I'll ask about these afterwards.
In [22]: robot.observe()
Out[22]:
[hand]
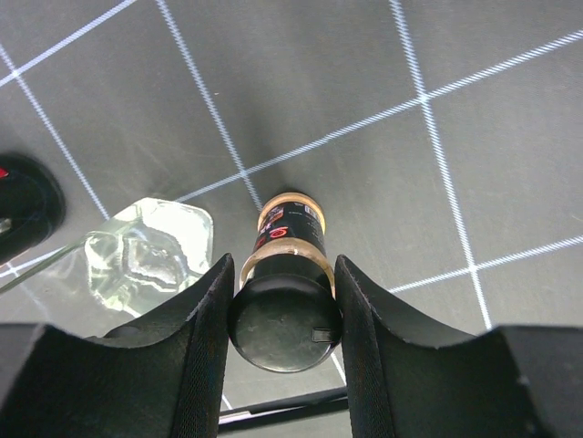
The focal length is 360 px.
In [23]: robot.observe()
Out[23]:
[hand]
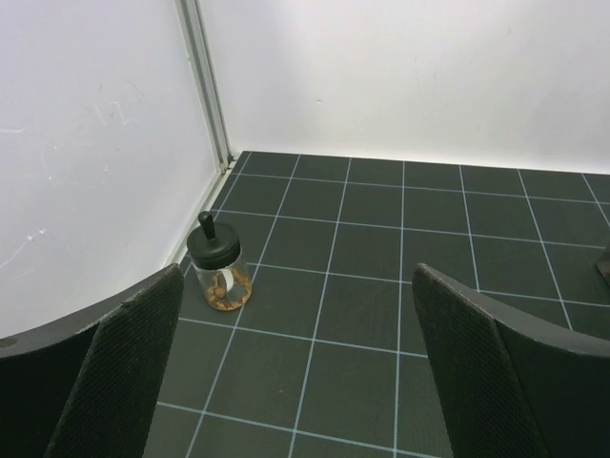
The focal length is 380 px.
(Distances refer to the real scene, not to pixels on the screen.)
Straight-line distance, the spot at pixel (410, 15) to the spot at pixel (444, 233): 34.2 cm.
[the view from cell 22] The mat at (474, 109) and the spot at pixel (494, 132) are 1.7 cm apart.
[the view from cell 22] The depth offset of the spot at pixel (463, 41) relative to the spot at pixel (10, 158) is -5.6 cm.
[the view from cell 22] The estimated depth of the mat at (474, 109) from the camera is 18.5 cm.
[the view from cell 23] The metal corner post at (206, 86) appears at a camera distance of 68.7 cm.
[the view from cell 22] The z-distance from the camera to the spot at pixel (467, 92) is 18.2 cm.
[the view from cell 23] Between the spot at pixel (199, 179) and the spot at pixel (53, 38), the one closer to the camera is the spot at pixel (53, 38).
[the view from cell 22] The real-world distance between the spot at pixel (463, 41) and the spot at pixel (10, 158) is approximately 27.7 cm.
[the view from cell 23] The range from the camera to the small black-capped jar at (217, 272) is 45.1 cm.
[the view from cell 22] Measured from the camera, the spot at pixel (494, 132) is 18.8 cm away.
